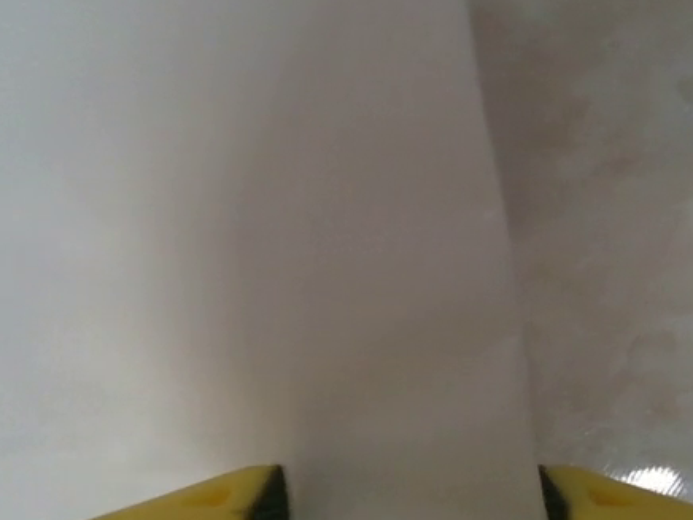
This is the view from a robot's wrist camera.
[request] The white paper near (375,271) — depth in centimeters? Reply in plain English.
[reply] The estimated depth of the white paper near (375,271) from the camera is 14.7 centimetres.
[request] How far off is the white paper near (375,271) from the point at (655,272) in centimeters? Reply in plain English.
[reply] The distance of the point at (655,272) from the white paper near (375,271) is about 6.5 centimetres.
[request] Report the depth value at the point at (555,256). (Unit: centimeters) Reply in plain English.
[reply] The distance between the lens and the point at (555,256) is 14.3 centimetres.
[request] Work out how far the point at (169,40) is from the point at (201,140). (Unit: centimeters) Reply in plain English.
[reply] In the real scene, the point at (169,40) and the point at (201,140) are separated by 2.4 centimetres, point to point.
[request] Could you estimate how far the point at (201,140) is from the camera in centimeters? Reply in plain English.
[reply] From where the picture was taken, the point at (201,140) is about 15.0 centimetres away.
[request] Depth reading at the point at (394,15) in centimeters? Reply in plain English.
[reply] The depth of the point at (394,15) is 14.1 centimetres.
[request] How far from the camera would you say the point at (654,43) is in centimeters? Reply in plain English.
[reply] The depth at the point at (654,43) is 12.9 centimetres.
